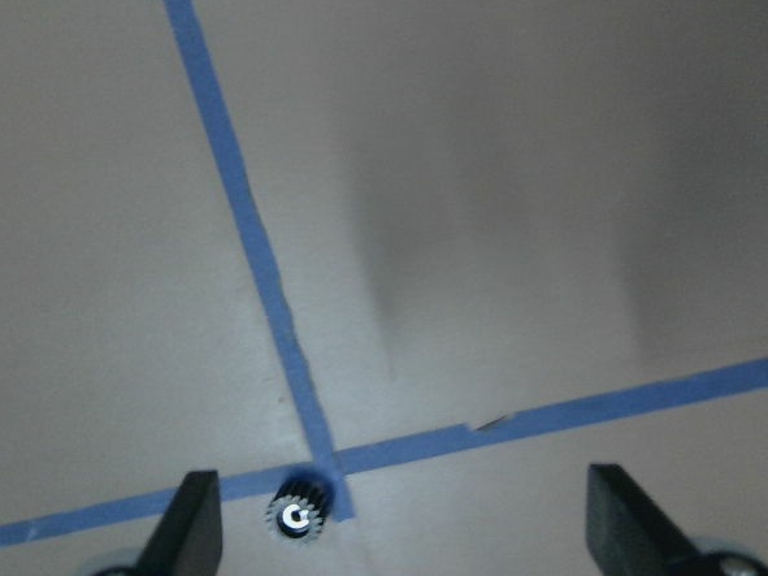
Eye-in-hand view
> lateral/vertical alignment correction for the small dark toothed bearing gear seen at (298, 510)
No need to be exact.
Correction is 3 cm left and 4 cm down.
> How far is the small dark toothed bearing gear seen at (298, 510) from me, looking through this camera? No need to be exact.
Approximately 23 cm.
